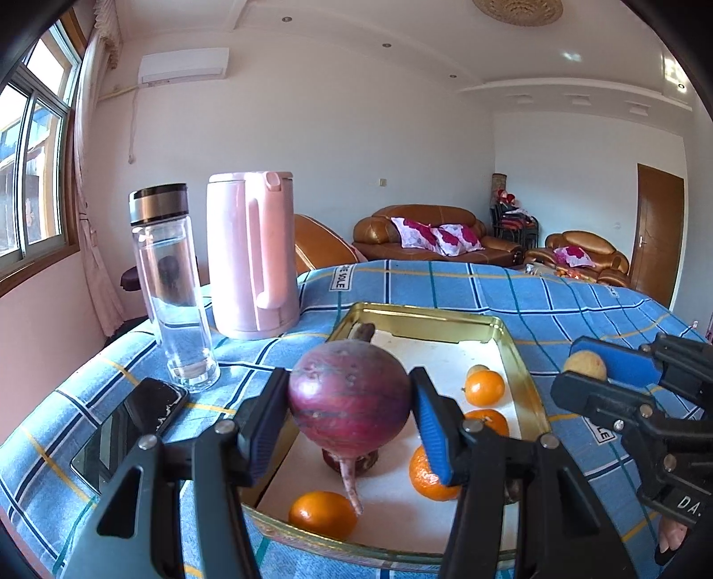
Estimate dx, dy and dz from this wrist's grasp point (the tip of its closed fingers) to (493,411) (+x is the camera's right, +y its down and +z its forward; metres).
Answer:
(0.112, 0.048, 0.047)

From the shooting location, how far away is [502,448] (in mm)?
63

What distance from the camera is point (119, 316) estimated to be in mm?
1658

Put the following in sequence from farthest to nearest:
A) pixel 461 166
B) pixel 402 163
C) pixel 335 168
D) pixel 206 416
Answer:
pixel 461 166 → pixel 402 163 → pixel 335 168 → pixel 206 416

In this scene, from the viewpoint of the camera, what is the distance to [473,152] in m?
3.44

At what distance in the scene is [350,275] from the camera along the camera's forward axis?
1.524 feet

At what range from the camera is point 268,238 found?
0.901 feet

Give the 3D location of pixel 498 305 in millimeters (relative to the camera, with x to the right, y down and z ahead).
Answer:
(257, 1, 417)

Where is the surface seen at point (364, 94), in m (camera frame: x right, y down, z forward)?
(0.172, -2.284, 2.307)

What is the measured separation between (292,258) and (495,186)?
477.1cm

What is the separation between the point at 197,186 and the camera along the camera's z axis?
6.139ft

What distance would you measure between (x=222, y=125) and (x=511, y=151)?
4314mm

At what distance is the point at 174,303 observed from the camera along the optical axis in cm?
22.7

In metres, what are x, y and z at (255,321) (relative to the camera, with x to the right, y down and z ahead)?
(-0.127, 0.023, 0.358)

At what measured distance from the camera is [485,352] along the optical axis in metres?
0.31

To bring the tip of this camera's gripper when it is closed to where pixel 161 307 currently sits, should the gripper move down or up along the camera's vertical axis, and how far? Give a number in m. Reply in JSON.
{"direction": "up", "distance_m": 0.032}

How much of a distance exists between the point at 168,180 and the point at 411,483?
2.46 metres

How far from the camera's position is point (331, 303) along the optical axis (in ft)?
1.43

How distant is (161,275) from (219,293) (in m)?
0.14

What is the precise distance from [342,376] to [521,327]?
1.293ft

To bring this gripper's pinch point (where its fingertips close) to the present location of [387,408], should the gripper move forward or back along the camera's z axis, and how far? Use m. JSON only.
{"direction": "back", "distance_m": 0.038}

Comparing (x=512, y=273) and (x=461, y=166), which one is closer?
(x=512, y=273)

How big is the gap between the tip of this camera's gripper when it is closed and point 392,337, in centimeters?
23.5

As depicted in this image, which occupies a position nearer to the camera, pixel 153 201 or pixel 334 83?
pixel 153 201

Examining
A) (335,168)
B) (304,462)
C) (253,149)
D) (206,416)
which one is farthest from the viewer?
(335,168)

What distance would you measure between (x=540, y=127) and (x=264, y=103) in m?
4.09

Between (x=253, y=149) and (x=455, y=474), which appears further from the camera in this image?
(x=253, y=149)
